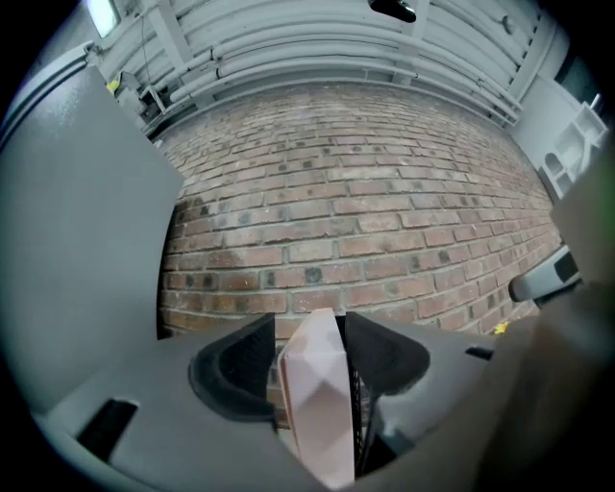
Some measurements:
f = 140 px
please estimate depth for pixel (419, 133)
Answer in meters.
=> about 0.485 meters
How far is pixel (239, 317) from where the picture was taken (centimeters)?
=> about 31.3 centimeters
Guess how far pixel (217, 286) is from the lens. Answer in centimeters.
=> about 34.0 centimeters
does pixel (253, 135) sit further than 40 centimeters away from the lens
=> yes
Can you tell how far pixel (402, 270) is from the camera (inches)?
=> about 12.5 inches
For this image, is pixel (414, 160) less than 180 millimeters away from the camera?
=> no
